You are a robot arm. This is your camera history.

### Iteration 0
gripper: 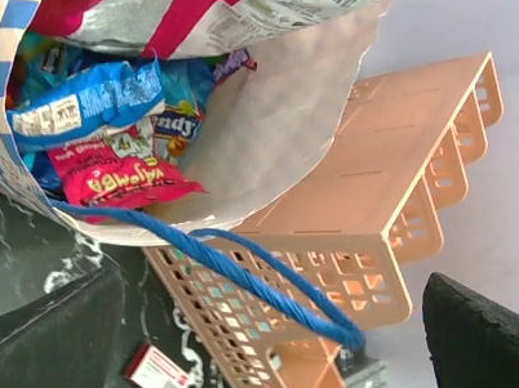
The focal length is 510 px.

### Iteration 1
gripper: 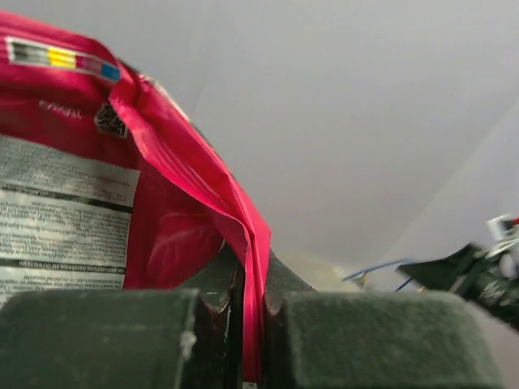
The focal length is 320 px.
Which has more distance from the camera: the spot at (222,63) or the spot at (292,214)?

the spot at (292,214)

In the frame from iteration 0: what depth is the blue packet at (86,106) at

33.0 cm

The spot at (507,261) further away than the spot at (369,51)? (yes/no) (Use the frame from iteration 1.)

no

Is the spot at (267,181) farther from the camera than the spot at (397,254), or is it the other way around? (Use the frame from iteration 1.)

the spot at (397,254)

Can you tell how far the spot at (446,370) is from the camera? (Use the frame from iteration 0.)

11.8 cm

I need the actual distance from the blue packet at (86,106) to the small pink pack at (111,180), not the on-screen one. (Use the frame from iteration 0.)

5.3 cm

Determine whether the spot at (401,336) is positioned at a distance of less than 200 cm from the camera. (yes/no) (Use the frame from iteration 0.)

yes

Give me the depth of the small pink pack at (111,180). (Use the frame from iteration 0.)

35.1 cm

